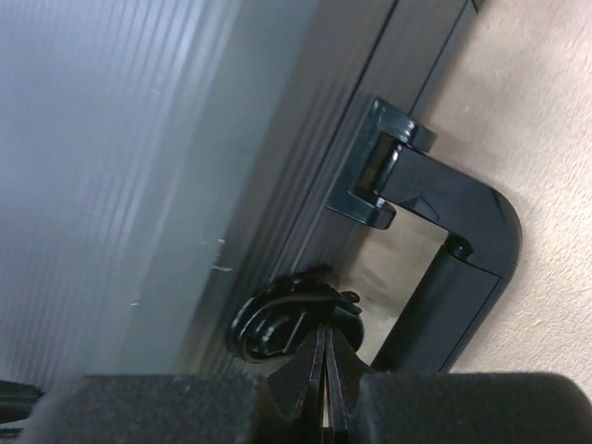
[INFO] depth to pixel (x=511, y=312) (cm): 15
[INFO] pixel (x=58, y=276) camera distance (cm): 14
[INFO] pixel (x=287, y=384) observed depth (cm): 8
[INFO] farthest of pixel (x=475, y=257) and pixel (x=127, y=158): pixel (x=475, y=257)
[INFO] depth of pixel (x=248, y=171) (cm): 10
